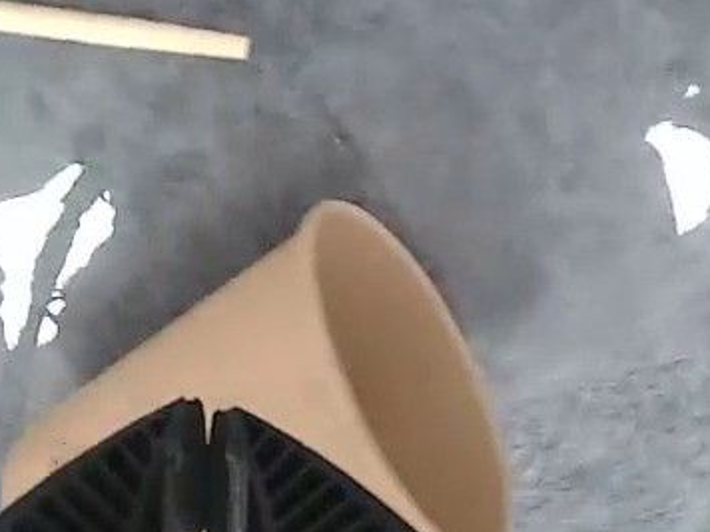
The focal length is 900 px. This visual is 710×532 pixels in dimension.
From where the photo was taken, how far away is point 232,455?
0.117 meters

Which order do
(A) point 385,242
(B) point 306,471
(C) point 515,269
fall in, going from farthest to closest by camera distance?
(C) point 515,269 → (A) point 385,242 → (B) point 306,471

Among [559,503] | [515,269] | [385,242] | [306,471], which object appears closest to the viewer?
[306,471]

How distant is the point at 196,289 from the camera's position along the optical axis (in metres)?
0.206

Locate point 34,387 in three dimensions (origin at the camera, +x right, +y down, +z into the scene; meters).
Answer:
(-0.080, 0.030, 0.218)

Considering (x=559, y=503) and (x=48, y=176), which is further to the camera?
(x=559, y=503)

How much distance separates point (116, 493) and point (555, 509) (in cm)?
16.0

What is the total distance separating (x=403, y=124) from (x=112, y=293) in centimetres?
7.8

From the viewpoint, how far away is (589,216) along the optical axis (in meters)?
0.201

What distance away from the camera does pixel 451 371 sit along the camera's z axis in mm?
196

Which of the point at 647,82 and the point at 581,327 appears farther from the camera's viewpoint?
the point at 581,327

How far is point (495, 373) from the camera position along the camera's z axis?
220mm

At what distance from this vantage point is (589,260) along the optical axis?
20.6cm

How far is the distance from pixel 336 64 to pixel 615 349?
95mm

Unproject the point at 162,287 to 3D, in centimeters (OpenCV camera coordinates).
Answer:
(-4.5, 0.5, 20.6)

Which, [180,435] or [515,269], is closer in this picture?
[180,435]

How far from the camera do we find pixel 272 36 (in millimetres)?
181

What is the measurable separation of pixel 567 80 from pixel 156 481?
12.1 cm

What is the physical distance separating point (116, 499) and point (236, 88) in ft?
0.337

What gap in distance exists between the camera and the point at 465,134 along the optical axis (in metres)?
0.192

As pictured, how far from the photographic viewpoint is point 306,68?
0.605ft

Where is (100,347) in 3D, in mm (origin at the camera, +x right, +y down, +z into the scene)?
(-62, 20, 213)

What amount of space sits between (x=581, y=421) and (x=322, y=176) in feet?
0.298
